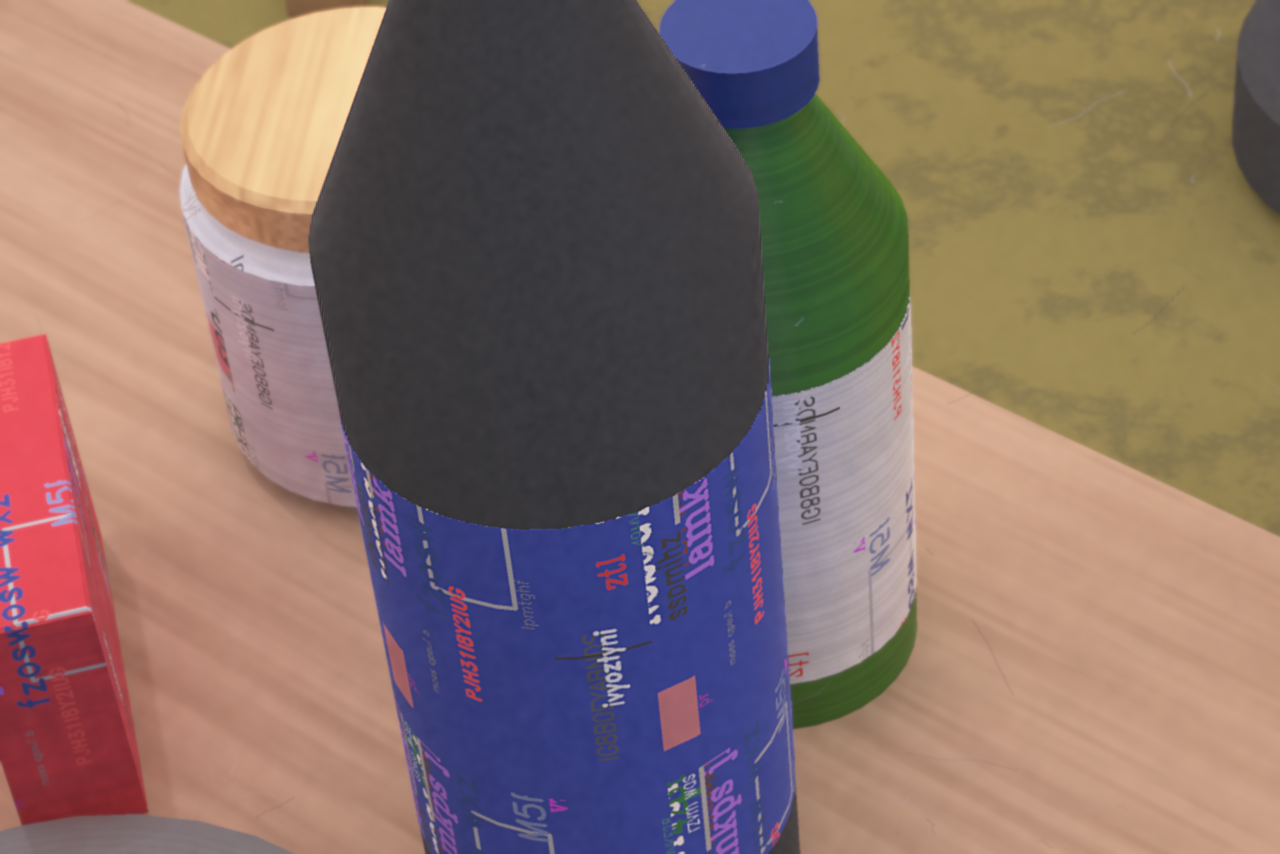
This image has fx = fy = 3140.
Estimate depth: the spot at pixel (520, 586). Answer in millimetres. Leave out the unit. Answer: 534
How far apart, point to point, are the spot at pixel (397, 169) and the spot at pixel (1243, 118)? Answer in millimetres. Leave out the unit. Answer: 357
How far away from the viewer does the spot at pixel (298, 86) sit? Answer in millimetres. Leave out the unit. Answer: 710
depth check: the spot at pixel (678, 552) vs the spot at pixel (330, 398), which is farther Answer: spot at pixel (330, 398)
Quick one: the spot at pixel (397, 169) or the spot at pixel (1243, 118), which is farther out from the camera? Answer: spot at pixel (1243, 118)
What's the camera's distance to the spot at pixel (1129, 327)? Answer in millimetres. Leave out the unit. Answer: 772
